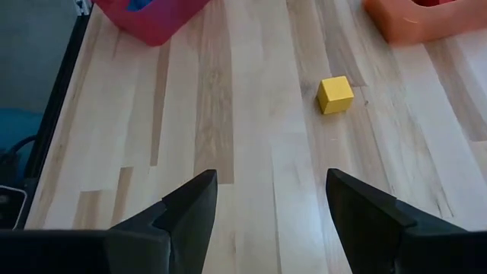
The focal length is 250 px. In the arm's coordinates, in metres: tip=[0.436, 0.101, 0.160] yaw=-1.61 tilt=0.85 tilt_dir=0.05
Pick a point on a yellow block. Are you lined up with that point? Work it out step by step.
Yellow block: at (335, 93)
Where the gripper would land, going straight down: (272, 229)
Error right in the picture ≈ 0.077 m
Error up in the picture ≈ 0.138 m
Picture right, in the arm's axes = (cos(yaw), sin(yaw)) = (cos(-1.61), sin(-1.61)) = (-0.039, -0.999)
Picture up, in the arm's axes = (-sin(yaw), cos(yaw)) = (0.999, -0.039)
Move = error right · picture right + error up · picture up = 0.077 · (-0.039, -0.999) + 0.138 · (0.999, -0.039) = (0.135, -0.082) m
Goal = tip + move = (0.436, 0.101) + (0.135, -0.082) = (0.571, 0.019) m
Distance to move = √(0.135² + (-0.082)²) = 0.158 m
Lined up (within 0.02 m)? 0.158 ≥ 0.02, so no
